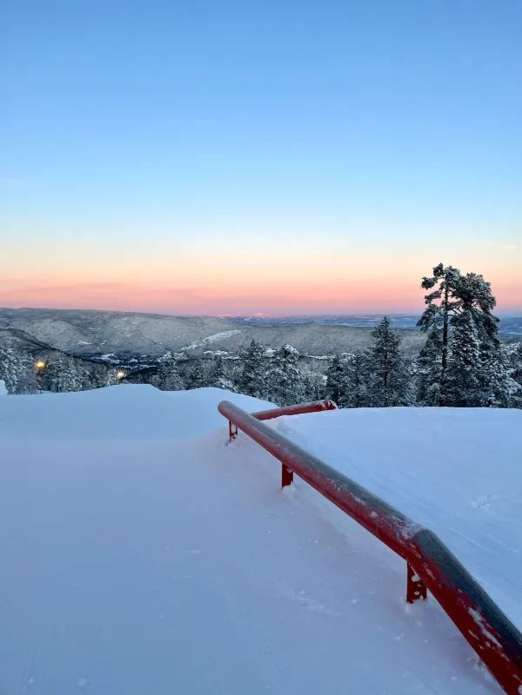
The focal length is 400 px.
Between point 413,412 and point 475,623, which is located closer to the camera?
point 475,623

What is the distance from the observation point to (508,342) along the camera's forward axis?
129 feet

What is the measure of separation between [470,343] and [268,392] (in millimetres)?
21999

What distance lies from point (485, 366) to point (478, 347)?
129cm

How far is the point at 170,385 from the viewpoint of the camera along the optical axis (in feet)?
196

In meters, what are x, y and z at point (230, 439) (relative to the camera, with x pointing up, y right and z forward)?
(-1.36, -0.45, 5.97)

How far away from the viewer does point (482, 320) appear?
26469mm

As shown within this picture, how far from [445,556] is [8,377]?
57.5 meters

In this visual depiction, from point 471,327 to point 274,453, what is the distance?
25.2 m

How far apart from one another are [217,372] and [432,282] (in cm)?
3586

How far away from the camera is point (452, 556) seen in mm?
2117

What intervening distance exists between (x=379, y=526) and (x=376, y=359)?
115ft

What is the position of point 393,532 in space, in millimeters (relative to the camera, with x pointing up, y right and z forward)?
(-1067, 762, 2312)

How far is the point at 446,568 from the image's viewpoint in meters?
2.03

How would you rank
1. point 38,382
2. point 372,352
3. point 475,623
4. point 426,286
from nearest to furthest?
point 475,623 → point 426,286 → point 372,352 → point 38,382

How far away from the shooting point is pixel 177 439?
7.93 m

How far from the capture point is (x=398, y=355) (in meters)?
35.5

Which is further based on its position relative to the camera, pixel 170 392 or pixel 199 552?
pixel 170 392

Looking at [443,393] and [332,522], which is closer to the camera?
[332,522]

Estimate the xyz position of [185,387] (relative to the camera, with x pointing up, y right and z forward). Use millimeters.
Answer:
(-6024, -11205, 59938)

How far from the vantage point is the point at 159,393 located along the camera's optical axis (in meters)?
12.6

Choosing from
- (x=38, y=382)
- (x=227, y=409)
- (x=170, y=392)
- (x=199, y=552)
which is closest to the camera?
(x=199, y=552)

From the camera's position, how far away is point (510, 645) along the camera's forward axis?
1766mm
